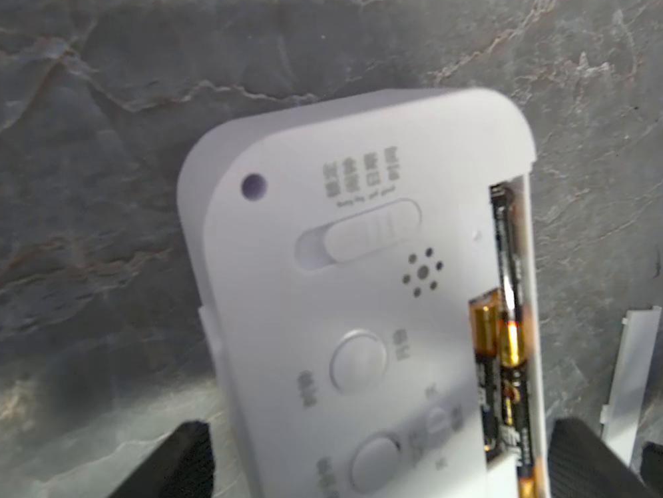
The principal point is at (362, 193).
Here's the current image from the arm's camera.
1. camera frame (x right, y down, z forward): where is the white alarm relative to the fingertip point, in millimetres?
(-3, -48, -13)
2. In millimetres, what is the displacement from the camera's optical center to the battery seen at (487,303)? Use the axes x right, y down, z forward.
(27, 23, 102)
